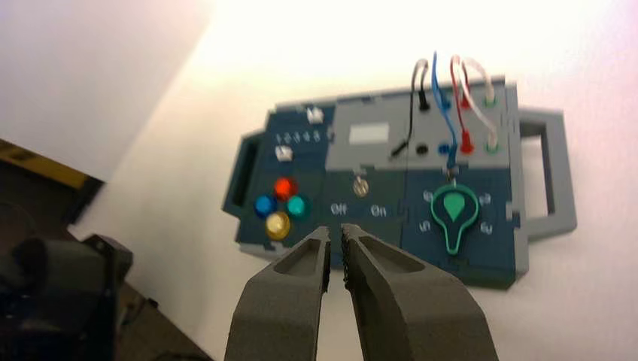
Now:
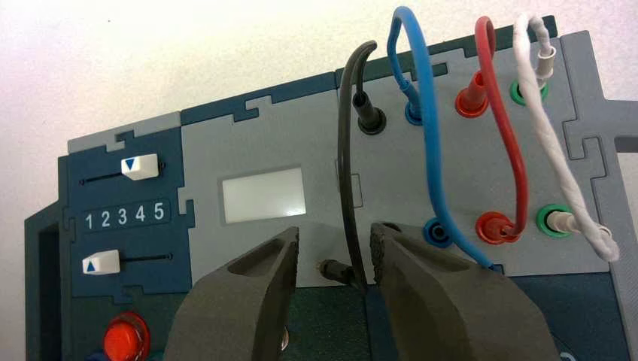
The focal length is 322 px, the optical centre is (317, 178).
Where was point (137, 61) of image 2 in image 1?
[300, 87]
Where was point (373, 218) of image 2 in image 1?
[418, 141]
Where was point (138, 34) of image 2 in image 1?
[304, 75]
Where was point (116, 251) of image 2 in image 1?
[292, 149]
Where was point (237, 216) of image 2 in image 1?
[354, 140]
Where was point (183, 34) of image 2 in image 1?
[330, 77]
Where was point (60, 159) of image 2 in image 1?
[268, 110]
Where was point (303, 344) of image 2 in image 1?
[374, 192]
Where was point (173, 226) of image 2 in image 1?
[323, 143]
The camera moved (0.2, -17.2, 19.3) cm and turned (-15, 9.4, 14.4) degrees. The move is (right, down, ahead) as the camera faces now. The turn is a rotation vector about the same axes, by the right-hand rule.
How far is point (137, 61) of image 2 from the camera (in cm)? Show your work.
Same point in image 1: (300, 87)
Lens distortion: small
With the camera's turn undone = (300, 87) rotated by (15, -9.4, -14.4) degrees = (204, -2)
Disparity in x = 204 - 137 = 67 px
Pixels from centre = 204 - 317 = -113 px
Depth = (focal length × move right - pixels from centre × move ahead) / disparity = (322 × 0.2 - (-113) × 19.3) / 67 = (64.4 - (-2180.9)) / 67 = 2245.3 / 67 = 33.5 cm
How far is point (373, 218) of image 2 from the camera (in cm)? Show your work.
Same point in image 1: (418, 141)
Lens distortion: small
With the camera's turn undone = (418, 141) rotated by (15, -9.4, -14.4) degrees = (344, 35)
Disparity in y = 35 - 218 = -183 px
Pixels from centre = 35 - 178 = -143 px
Depth = (focal length × move down - pixels from centre × move ahead) / disparity = (322 × (-17.2) - (-143) × 19.3) / (-183) = (-5538.4 - (-2759.9)) / (-183) = -2778.5 / (-183) = 15.2 cm
